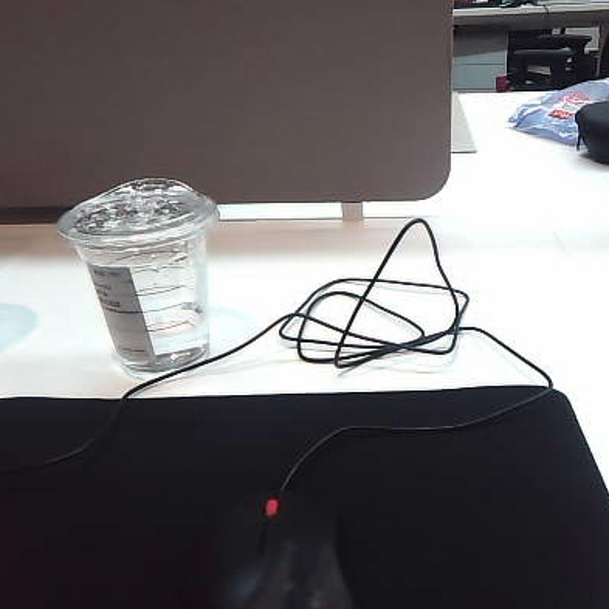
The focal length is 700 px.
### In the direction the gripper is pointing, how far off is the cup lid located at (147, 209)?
34.8 centimeters.

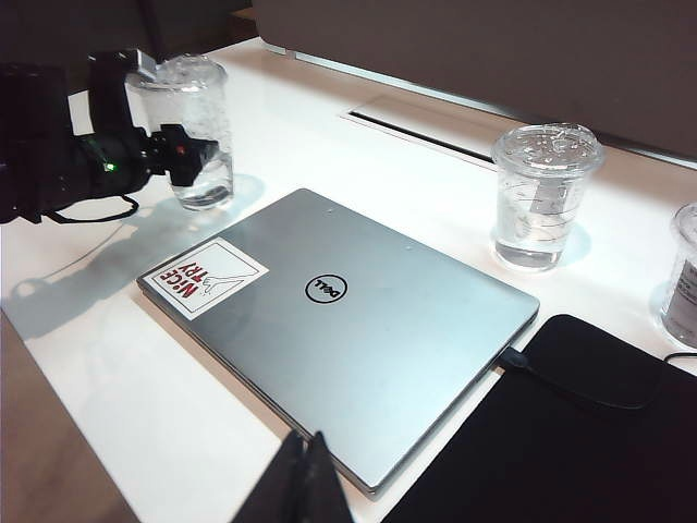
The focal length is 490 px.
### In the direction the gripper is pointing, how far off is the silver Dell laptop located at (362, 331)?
26.9 centimeters.

